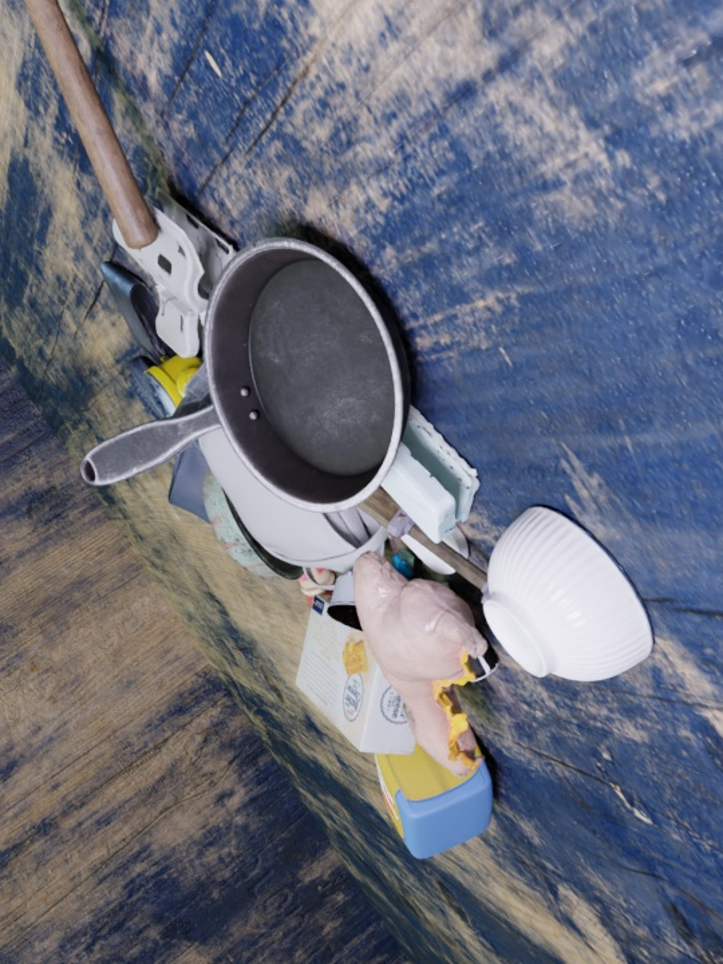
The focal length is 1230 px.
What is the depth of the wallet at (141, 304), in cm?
136.0
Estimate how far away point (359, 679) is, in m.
1.187
